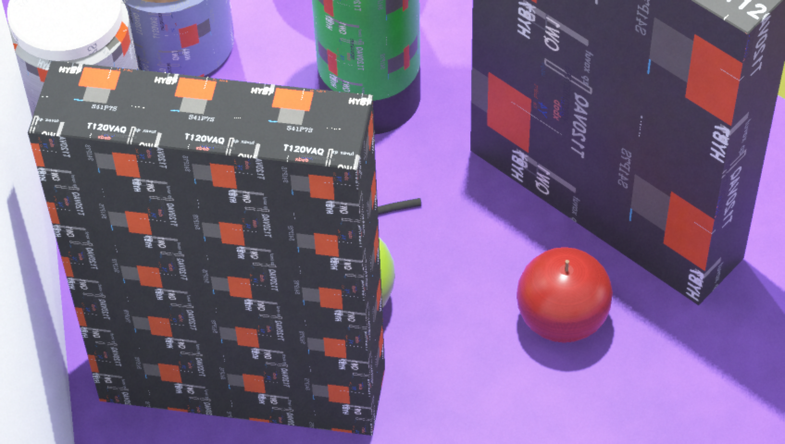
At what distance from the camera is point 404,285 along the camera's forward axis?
1431 mm

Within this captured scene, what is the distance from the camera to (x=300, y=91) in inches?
45.48

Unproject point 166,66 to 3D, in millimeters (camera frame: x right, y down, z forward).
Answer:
(-169, -116, 1520)

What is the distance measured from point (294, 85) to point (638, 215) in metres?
0.299

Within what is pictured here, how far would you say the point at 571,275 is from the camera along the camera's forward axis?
1361 millimetres

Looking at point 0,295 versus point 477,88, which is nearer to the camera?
point 0,295

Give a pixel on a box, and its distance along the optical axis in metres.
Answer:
(218, 241), 1.202 metres

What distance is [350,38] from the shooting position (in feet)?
4.674

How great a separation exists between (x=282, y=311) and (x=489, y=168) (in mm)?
290

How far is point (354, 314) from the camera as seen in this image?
1.243 meters

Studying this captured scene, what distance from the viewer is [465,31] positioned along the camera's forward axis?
61.71 inches

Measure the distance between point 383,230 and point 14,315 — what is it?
0.401m

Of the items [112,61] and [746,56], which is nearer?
[746,56]

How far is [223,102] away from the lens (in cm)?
115.2

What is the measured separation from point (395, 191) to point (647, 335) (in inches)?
8.43

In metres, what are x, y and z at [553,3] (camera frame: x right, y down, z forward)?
(0.102, -0.140, 1.302)

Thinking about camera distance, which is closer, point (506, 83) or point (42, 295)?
point (42, 295)

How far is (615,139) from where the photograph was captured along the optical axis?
1.353 meters
